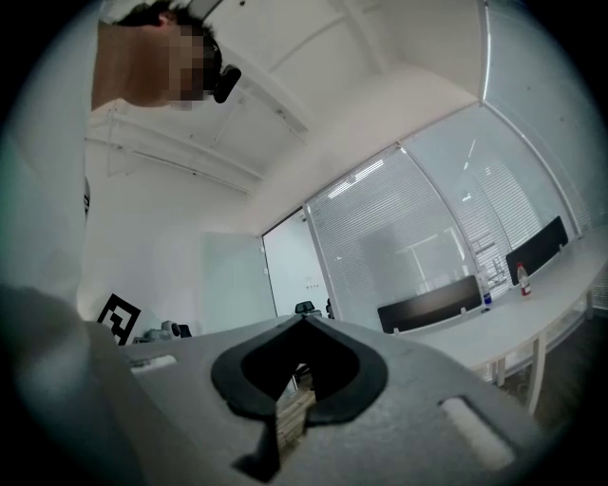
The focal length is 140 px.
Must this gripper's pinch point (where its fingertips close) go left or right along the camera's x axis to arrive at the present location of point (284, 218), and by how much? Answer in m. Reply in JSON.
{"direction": "left", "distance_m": 0.275}

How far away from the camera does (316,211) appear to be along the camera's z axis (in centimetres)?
158.9

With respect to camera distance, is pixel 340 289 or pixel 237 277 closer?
pixel 340 289

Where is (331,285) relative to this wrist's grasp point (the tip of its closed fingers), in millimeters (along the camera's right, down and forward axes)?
(256, 358, 1254)

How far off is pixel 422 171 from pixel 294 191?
145.0cm

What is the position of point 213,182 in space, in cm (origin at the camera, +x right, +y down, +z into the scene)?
(-153.4, -100.9, 204.1)

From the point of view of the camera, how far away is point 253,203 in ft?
7.913

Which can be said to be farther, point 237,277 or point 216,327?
point 237,277

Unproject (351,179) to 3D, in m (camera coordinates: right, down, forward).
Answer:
(0.468, -0.656, 1.373)

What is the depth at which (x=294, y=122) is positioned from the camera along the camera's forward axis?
1792 mm

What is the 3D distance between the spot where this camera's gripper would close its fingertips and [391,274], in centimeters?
119.2

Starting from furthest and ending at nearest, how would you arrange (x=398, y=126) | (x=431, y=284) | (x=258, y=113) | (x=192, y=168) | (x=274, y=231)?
(x=274, y=231)
(x=192, y=168)
(x=258, y=113)
(x=398, y=126)
(x=431, y=284)

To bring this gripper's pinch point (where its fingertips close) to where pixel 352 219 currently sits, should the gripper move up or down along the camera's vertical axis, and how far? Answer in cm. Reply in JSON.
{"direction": "up", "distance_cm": 27.8}

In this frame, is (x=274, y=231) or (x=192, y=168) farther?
(x=274, y=231)

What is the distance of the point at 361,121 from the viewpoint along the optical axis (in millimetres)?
1342

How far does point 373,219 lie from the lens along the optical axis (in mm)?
1198

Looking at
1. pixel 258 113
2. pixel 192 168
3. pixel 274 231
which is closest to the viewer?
pixel 258 113

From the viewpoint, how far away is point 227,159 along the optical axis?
1919 mm

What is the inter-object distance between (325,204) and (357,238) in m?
0.531

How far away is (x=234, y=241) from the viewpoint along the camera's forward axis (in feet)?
6.056

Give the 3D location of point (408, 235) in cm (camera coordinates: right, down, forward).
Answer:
(82.5, -6.0, 100.2)

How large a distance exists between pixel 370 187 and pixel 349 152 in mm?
532

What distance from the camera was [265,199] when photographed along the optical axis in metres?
2.197

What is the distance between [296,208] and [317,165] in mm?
598

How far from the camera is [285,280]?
2.474 m

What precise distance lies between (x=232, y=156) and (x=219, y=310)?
2.297m

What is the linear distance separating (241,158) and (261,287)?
209.8 centimetres
